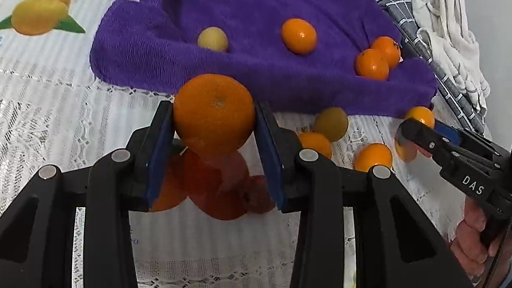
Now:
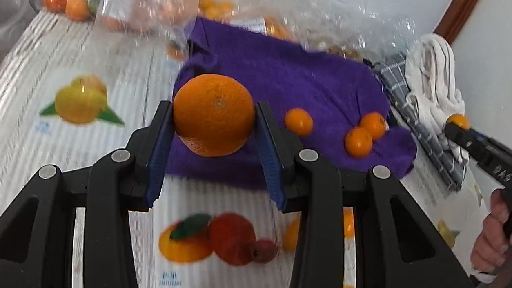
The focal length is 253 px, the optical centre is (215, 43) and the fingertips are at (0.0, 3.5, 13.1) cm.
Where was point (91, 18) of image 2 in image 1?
out of view
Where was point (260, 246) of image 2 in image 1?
[255, 183]
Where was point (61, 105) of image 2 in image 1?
[18, 18]
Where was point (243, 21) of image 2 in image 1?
out of view
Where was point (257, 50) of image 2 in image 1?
out of view
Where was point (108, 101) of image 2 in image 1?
[70, 11]
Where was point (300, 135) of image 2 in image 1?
[302, 48]
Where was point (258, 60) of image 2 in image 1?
out of view
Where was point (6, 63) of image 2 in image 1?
out of view
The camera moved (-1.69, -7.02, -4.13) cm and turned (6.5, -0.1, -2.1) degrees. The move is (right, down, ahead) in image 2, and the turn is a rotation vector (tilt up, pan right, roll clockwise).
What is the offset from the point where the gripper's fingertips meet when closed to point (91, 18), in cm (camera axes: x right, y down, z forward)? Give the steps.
Same point in image 1: out of view, so can't triangulate
Estimated depth: about 31.5 cm
Right of the camera: about -16.9 cm
Down from the camera: about -3.4 cm
From the fingertips = (right, down, depth) - fingertips = (-16.9, -3.4, 31.5) - (0.0, 3.5, 13.1) = (-16.9, -6.9, 18.4) cm
Between the fingers? no
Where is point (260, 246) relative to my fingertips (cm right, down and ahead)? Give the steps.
Same point in image 1: (255, 183)
Lens distortion: too large to triangulate
Estimated depth: about 15.2 cm
Right of the camera: about 3.7 cm
Down from the camera: about 16.2 cm
From the fingertips = (right, down, depth) - fingertips = (3.7, 16.2, 15.2) - (0.0, 3.5, 13.1) = (3.7, 12.7, 2.1) cm
Between the fingers? no
